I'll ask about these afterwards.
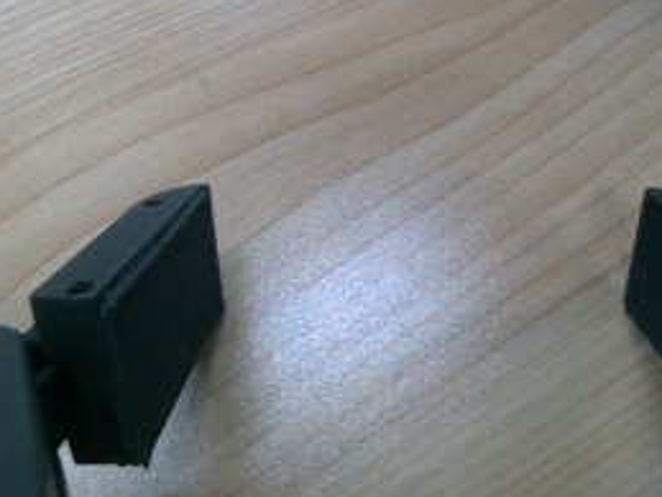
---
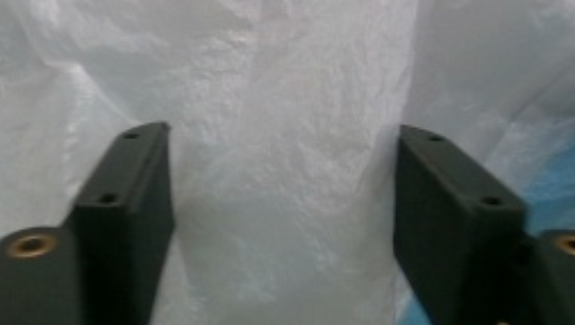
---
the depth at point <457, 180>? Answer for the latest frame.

The depth is 85 millimeters.

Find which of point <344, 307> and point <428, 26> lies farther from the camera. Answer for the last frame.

That's point <428, 26>.

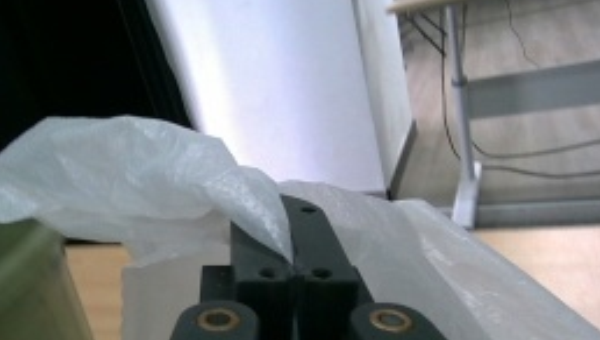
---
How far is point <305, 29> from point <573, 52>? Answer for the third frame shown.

About 2020 millimeters.

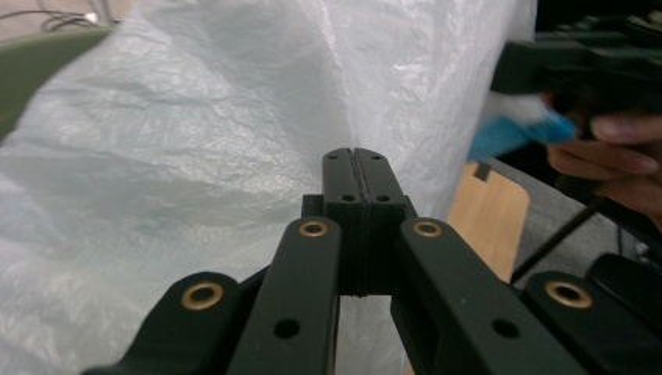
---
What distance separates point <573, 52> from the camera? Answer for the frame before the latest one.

I'd estimate 3120 millimeters.

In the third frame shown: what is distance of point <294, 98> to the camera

About 1870 millimeters.

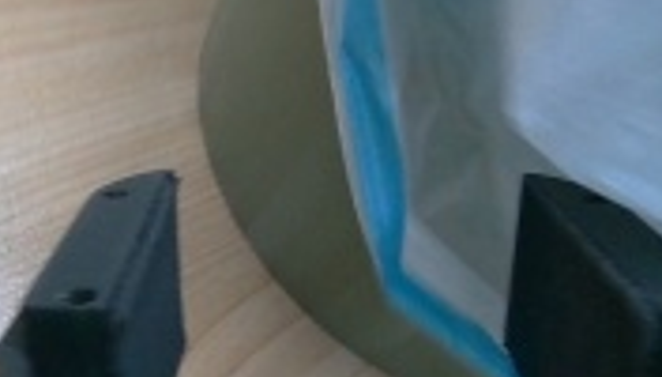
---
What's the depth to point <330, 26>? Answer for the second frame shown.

About 121 millimeters from the camera.

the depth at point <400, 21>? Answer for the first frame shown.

It's about 130 millimeters away.

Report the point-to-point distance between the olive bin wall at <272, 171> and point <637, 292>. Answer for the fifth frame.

Estimated: 112 millimeters.

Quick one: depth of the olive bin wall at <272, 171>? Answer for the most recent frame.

The olive bin wall at <272, 171> sits about 182 millimeters away.

